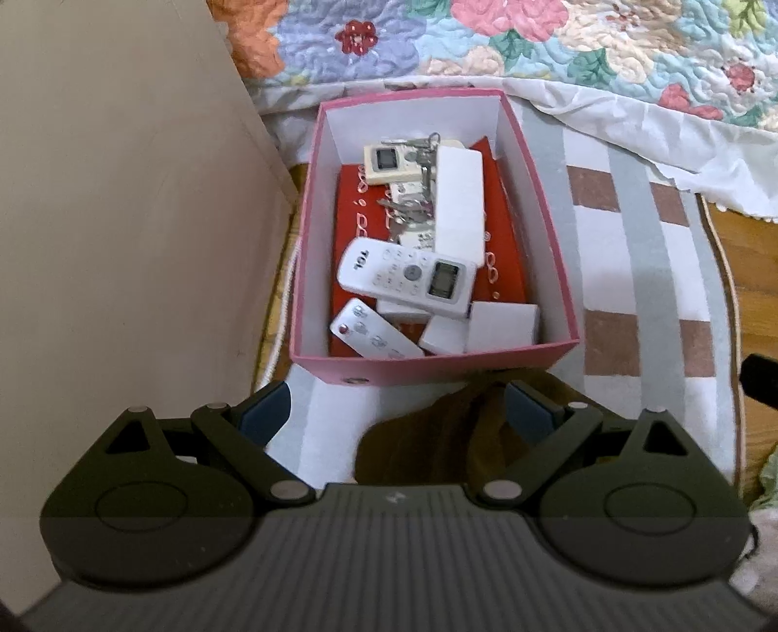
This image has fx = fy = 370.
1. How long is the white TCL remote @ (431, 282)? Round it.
About 0.12 m.
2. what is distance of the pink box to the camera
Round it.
About 0.36 m.
